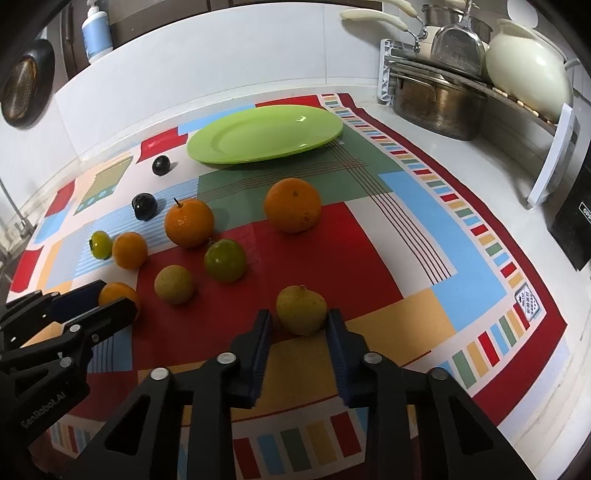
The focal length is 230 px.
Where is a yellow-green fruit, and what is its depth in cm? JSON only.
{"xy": [300, 307], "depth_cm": 11.0}
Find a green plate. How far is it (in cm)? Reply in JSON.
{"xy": [269, 132], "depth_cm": 29.7}
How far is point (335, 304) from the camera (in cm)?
13.5
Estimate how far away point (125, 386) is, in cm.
9.9
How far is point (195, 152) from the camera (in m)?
0.250
